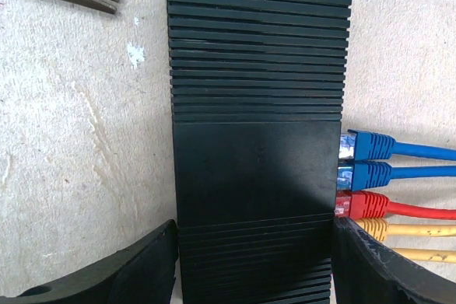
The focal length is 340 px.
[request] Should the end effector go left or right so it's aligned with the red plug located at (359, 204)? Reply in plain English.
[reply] The red plug located at (359, 204) is positioned to the gripper's right.
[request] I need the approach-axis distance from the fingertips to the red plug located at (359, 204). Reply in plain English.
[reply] To be level with the red plug located at (359, 204), the gripper must still advance 1.2 cm.
